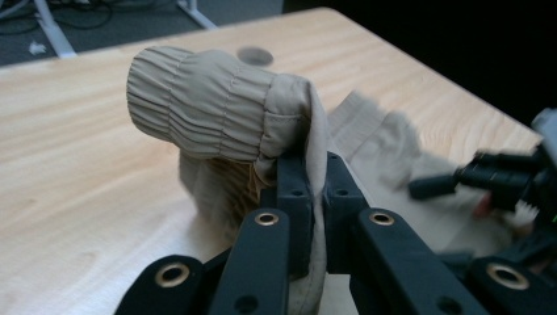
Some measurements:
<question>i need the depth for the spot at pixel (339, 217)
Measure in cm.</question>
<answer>8.1</answer>
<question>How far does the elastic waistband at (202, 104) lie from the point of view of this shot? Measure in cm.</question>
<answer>10.2</answer>
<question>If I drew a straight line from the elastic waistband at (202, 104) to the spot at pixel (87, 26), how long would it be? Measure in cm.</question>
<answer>183.8</answer>
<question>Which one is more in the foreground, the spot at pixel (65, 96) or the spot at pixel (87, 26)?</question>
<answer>spot at pixel (65, 96)</answer>
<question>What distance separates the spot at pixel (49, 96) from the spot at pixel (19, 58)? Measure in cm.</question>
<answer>138.6</answer>
